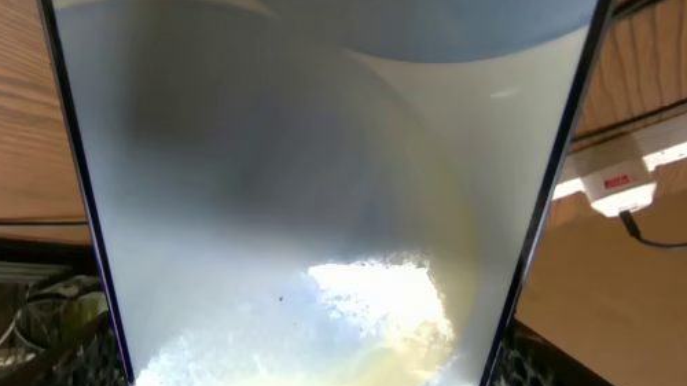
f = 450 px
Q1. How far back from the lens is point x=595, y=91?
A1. 30.5 cm

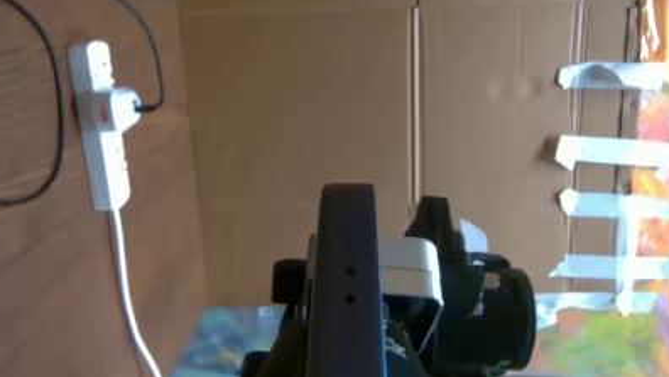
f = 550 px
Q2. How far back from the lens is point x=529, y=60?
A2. 99.0 cm

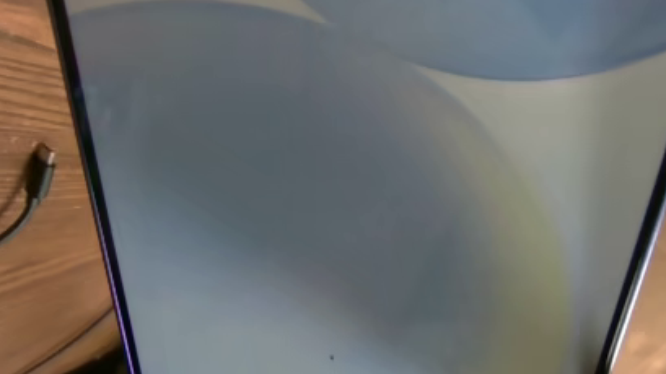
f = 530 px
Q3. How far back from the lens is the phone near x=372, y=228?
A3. 7.3 cm

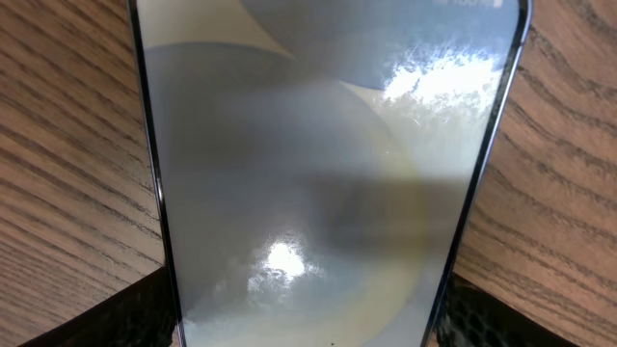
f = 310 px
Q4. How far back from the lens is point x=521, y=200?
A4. 8.3 cm

